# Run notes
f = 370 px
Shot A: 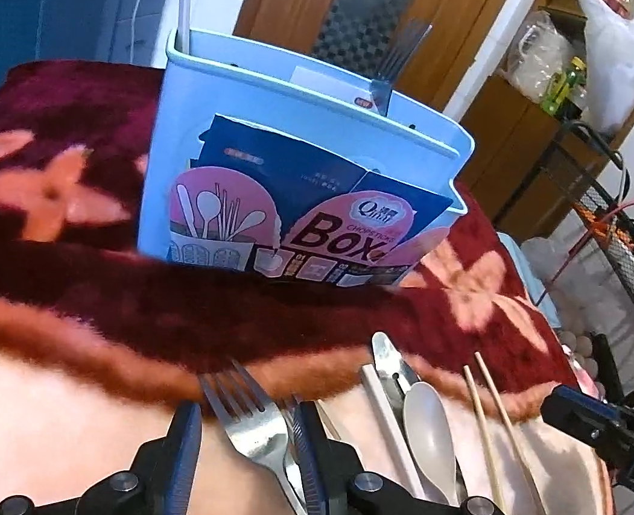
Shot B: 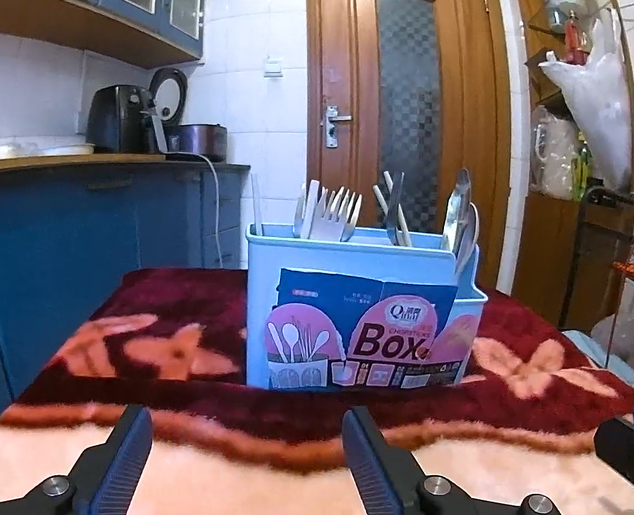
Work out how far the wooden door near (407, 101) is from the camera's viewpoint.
143.0 centimeters
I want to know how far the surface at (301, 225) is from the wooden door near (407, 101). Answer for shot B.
135.9 centimeters
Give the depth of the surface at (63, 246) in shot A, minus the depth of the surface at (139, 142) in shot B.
-93.8 centimeters
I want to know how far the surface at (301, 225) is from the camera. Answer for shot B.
29.3 centimeters
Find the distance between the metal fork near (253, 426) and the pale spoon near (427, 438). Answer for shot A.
9.2 centimeters
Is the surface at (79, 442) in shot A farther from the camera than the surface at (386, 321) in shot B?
No
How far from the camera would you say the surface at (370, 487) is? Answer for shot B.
8.3 centimeters
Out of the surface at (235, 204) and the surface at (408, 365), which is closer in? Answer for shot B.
The surface at (408, 365)
